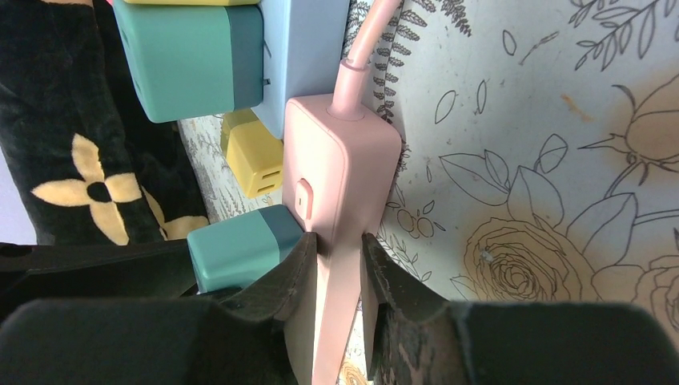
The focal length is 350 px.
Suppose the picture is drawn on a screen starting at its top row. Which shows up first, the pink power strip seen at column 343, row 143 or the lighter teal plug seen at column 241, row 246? the pink power strip
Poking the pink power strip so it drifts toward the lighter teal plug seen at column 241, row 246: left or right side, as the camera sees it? right
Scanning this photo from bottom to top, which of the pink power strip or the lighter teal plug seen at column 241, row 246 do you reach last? the pink power strip
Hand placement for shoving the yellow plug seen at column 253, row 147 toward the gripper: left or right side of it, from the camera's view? left
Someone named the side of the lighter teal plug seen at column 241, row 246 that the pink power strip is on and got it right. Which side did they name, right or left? right
